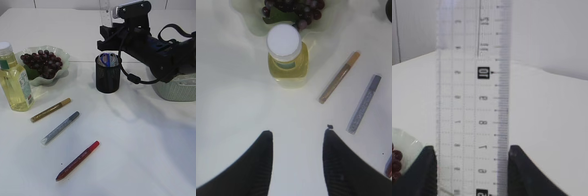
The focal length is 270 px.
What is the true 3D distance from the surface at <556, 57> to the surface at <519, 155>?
Around 31.3 in.
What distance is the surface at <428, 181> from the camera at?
Around 3.6 in.
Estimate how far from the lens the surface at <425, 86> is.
Around 28.9 in.
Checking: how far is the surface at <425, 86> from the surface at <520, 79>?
Around 10.9 in.
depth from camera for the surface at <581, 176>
Around 17.2 in.
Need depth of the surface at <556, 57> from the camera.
Around 34.0 in.
